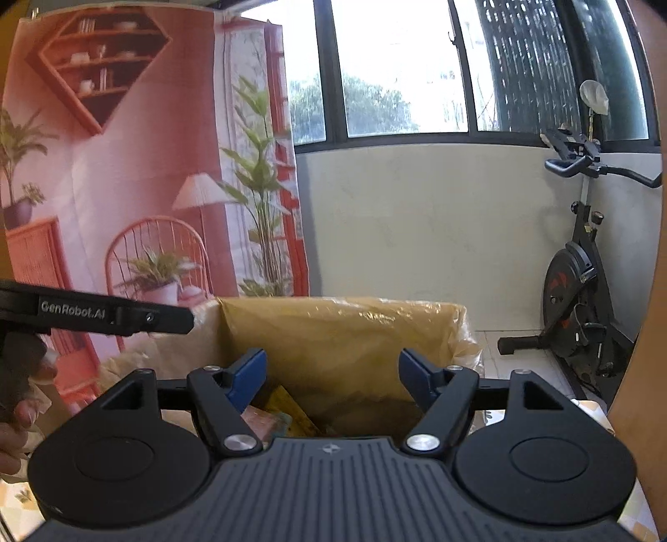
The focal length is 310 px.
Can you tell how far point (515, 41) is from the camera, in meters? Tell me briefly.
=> I'd say 1.16 metres.
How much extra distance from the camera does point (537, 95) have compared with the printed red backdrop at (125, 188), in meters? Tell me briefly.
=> Around 0.37 metres, I think.
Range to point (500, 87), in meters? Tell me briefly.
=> I'd estimate 1.29 metres.
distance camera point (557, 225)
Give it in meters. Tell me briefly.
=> I'd estimate 1.26 metres.
